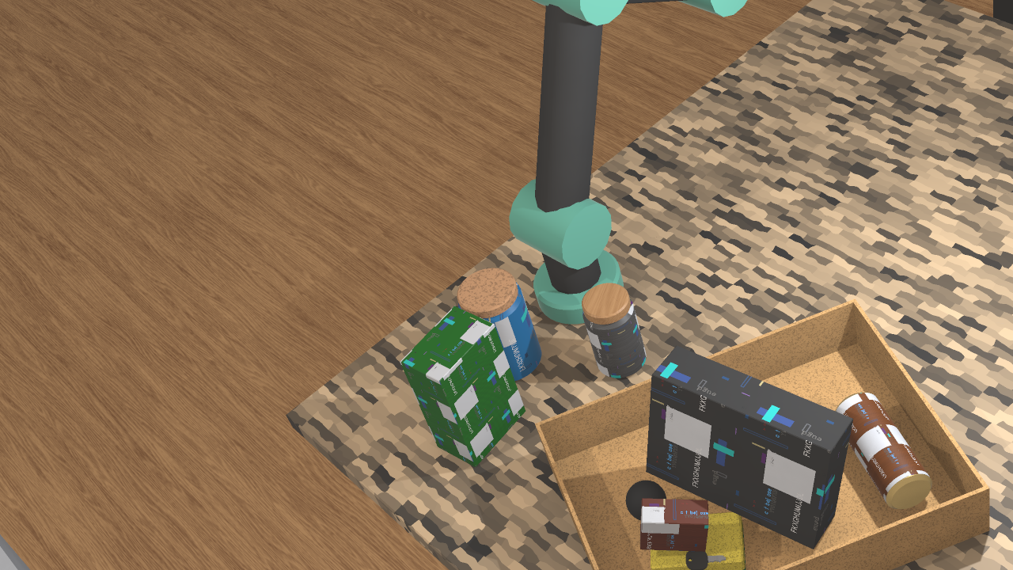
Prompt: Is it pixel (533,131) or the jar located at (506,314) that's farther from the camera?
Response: Pixel (533,131) is more distant.

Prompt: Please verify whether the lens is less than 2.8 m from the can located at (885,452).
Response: Yes

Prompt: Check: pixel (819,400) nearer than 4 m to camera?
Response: Yes

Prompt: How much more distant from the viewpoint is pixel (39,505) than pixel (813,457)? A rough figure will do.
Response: 1.4 m.

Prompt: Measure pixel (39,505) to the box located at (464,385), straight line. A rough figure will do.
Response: Straight line: 1.5 m.

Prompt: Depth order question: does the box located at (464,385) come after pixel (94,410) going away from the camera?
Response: No

